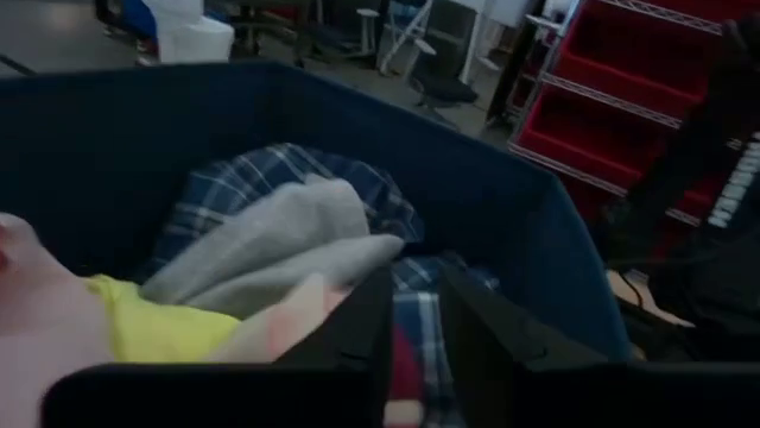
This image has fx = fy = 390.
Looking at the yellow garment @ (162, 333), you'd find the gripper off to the right in this shot.
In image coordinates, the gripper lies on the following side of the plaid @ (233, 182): right.
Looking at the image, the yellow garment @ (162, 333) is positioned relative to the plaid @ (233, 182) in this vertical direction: down.
